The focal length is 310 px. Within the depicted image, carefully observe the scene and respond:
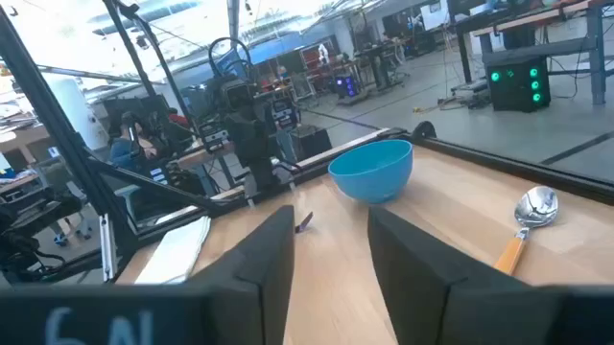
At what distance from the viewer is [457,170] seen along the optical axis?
54.8cm

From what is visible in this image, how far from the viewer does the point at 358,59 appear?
4.76 m

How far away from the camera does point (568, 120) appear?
252.8 cm

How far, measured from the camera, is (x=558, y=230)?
33.5 centimetres

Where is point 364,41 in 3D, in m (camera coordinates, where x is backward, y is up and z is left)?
(-4.711, 1.985, -0.832)

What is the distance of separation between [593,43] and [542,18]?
0.48 metres

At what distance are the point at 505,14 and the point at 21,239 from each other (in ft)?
13.63

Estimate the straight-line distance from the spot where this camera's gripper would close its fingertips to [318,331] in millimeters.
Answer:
260

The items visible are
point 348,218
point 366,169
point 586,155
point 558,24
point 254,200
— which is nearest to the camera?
point 348,218

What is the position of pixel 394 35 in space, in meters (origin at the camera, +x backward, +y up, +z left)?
(-4.737, 2.086, -1.304)

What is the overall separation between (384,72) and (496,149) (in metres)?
2.69

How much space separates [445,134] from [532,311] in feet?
11.49

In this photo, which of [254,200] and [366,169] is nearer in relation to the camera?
[366,169]

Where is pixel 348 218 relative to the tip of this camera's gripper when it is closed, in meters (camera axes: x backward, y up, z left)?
(-0.418, -0.057, -0.056)

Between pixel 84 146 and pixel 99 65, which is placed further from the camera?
pixel 99 65

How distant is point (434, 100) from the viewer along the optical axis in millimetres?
4117

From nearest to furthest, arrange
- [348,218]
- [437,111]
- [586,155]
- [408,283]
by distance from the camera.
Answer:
[408,283] → [348,218] → [586,155] → [437,111]

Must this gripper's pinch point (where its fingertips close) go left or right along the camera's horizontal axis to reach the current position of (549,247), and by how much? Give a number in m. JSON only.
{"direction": "right", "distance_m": 0.237}

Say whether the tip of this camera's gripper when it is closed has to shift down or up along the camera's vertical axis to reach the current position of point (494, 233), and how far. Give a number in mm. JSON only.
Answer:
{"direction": "down", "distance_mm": 53}

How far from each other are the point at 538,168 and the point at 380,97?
14.943 feet

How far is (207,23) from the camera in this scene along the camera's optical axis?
3919 mm

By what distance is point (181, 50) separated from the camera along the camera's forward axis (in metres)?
3.81

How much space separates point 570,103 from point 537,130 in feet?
2.03

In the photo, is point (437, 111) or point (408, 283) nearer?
point (408, 283)

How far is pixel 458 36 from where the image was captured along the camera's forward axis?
12.830 ft

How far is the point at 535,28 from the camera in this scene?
313.4 centimetres

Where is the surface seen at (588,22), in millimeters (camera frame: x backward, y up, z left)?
(-2527, 1225, -2273)
